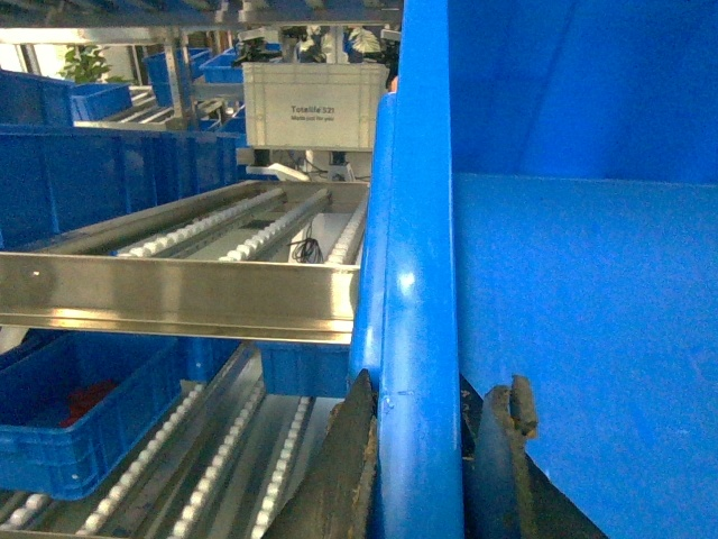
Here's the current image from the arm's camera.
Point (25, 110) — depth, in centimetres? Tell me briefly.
Roughly 125.6 cm.
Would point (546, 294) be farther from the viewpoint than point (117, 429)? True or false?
false
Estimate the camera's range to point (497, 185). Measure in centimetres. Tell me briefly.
It's roughly 30.6 cm from the lens.
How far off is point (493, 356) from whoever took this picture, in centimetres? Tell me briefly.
Maybe 24.3 cm.
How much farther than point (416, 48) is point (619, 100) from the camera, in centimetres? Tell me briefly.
It's 12.8 cm farther away.
